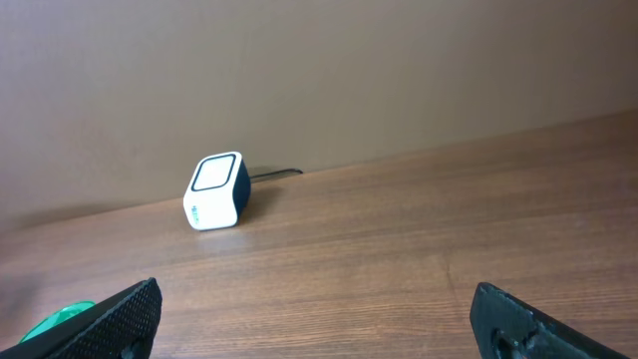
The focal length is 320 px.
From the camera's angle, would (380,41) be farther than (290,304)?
Yes

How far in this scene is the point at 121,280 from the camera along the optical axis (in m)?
0.464

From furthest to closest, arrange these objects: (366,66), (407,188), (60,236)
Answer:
(60,236), (366,66), (407,188)

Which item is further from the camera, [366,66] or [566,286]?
[366,66]

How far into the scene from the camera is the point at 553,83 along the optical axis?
0.533 m

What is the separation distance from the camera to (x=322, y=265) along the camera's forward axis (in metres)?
0.387

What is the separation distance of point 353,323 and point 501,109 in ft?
1.523

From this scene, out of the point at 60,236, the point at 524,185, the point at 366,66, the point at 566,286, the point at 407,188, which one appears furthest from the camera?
the point at 60,236

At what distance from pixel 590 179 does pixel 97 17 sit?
0.783 m

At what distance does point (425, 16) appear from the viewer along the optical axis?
0.504 m

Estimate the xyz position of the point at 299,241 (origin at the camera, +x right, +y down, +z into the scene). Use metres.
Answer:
(-0.023, 0.087, 0.443)

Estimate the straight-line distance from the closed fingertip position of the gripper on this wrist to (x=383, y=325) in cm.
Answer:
23.0

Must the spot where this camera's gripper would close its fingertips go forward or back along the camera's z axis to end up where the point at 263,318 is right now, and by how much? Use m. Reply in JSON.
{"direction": "forward", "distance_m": 0.241}

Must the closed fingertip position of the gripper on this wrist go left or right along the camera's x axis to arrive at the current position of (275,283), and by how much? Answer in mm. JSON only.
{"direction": "left", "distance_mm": 47}

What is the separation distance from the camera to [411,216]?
1.408ft

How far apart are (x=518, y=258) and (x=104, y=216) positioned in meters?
0.773

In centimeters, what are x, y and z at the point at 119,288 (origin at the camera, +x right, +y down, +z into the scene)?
(-27.5, 15.4, 44.7)

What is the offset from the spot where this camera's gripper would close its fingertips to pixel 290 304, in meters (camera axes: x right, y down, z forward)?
(-0.027, 0.100, 0.249)

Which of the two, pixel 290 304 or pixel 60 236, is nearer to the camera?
pixel 290 304

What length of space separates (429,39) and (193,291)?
20.05 inches

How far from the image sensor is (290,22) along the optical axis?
52.4 centimetres

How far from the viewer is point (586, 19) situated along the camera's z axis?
0.487m

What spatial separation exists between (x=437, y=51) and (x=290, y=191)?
342 mm

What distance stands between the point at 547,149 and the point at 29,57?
904 millimetres

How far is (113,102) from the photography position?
0.612m

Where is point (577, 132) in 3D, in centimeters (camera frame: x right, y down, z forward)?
(42.6, -7.5, 52.2)

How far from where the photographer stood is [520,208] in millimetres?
389
